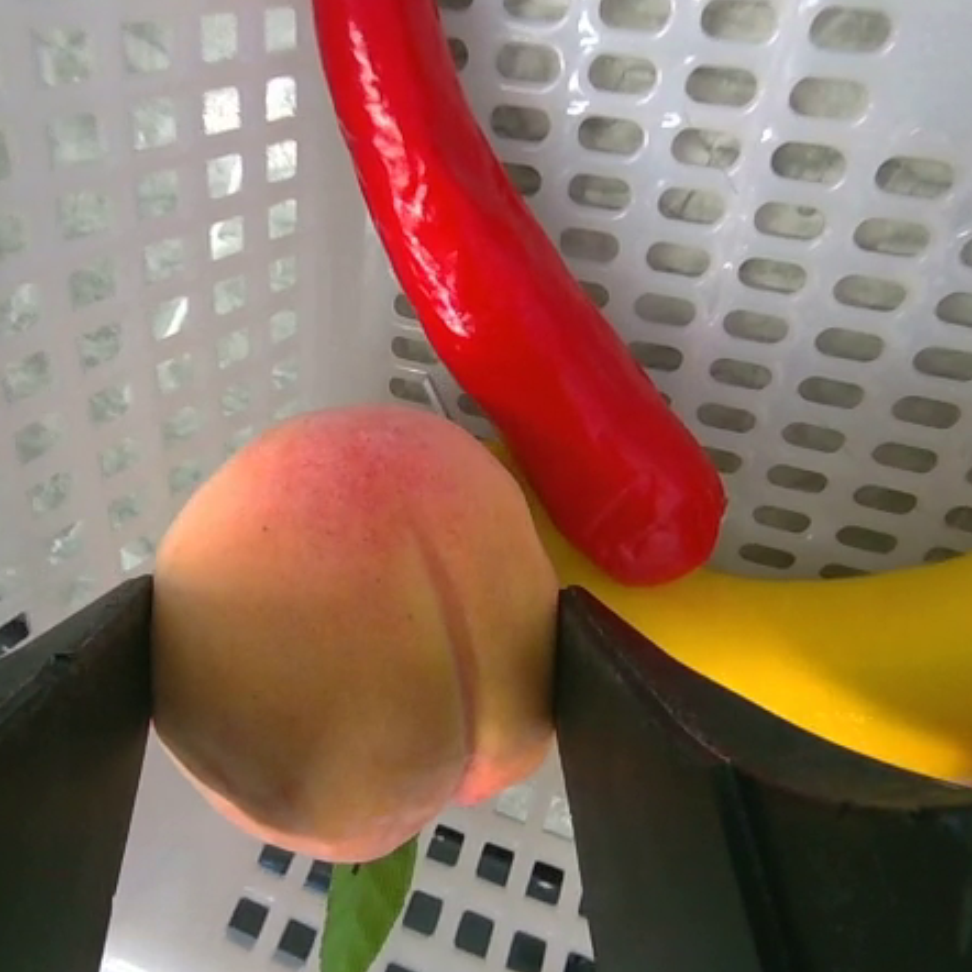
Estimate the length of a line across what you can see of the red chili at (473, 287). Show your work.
Real size ≈ 2.5 cm
Edge pixels: (421, 317), (550, 243)
Size in pixels = sqrt((550 - 421)^2 + (317 - 243)^2) = 149 px
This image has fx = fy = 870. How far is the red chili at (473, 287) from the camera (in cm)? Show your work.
Depth = focal length * real size / size in pixels = 870 * 2.5 / 149 = 14.6 cm
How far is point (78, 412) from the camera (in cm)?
13.1
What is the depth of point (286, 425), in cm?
13.9
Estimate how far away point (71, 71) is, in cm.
10.9
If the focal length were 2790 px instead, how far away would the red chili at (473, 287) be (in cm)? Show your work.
Depth = focal length * real size / size in pixels = 2790 * 2.5 / 149 = 46.8 cm
